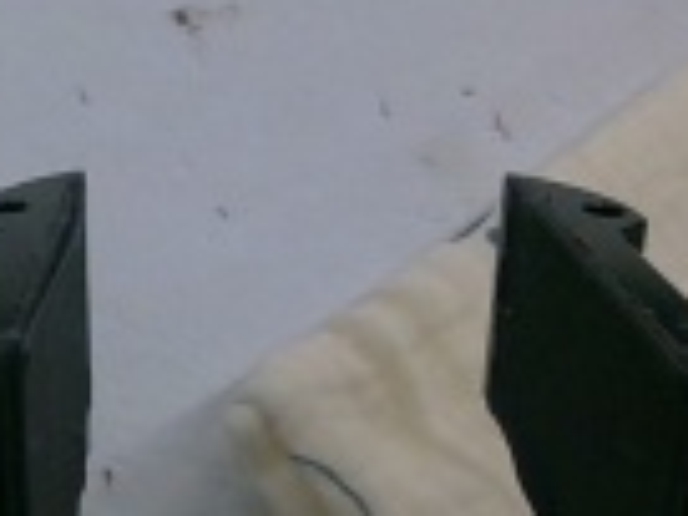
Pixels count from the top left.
### Range to point <457, 204>? Roughly is fine. Don't use digits.
One hundred eighty-five millimetres

### depth of point <503, 356>
Roughly is fine. Don't use digits.
One hundred fifteen millimetres

### Point <275, 326> is how far from the camera? Roughly is fine. Don't use digits.
One hundred sixty-two millimetres

### Need the farther of point <467, 199> and point <58, 255> from the camera.
Point <467, 199>

### Tell me how far it is between point <58, 255> and point <665, 98>. Roughly is fine. Don't use digits.
One hundred forty-nine millimetres

### Can you tell how far point <311, 209> is from the camera? Roughly is fine. Don't use digits.
One hundred seventy-six millimetres

### I want to know how far point <665, 98> is from the camera. Roughly is fine. Don't use digits.
Two hundred nine millimetres

### how far point <311, 209> from point <467, 199>
Roughly is fine. Don't use digits.
Twenty-seven millimetres

